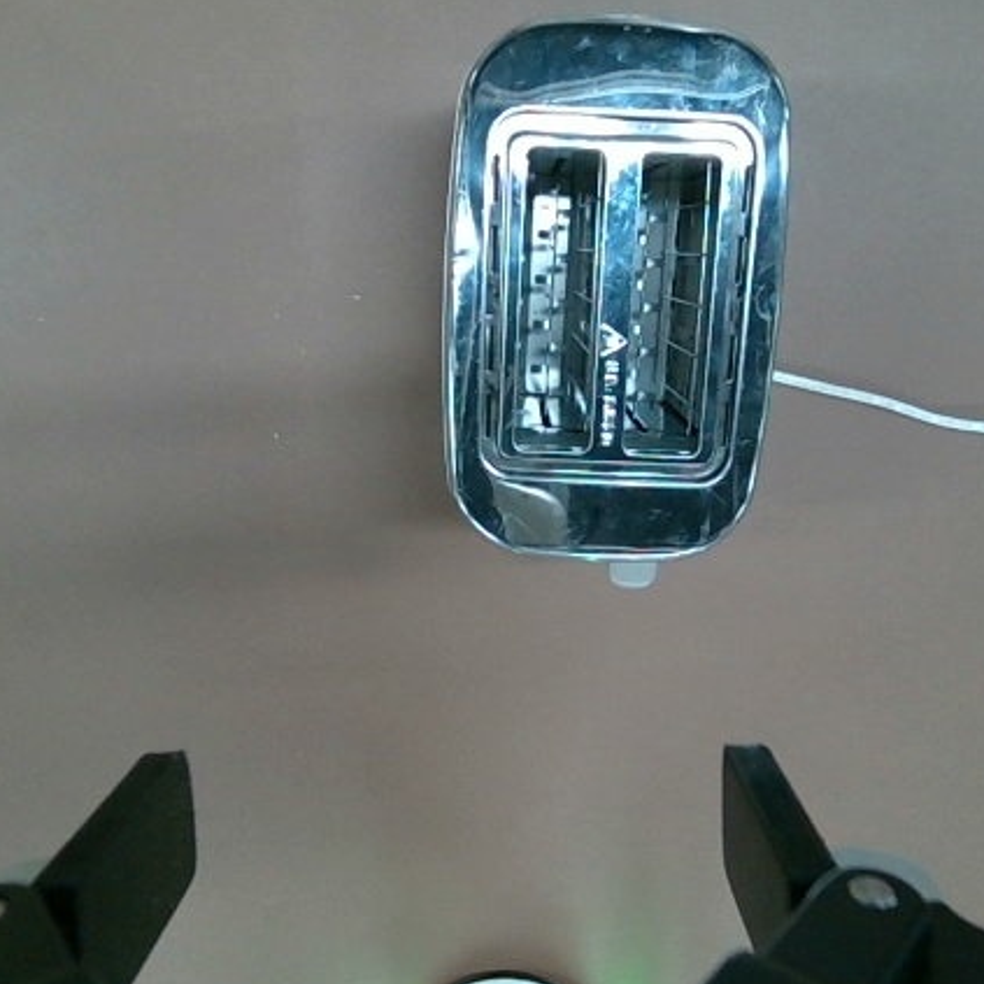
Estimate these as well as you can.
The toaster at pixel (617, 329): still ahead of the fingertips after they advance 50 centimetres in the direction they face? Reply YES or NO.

NO

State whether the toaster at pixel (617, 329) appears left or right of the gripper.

right

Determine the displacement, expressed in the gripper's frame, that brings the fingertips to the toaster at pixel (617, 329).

6.0 centimetres to the right, 7.9 centimetres up and 26.4 centimetres forward

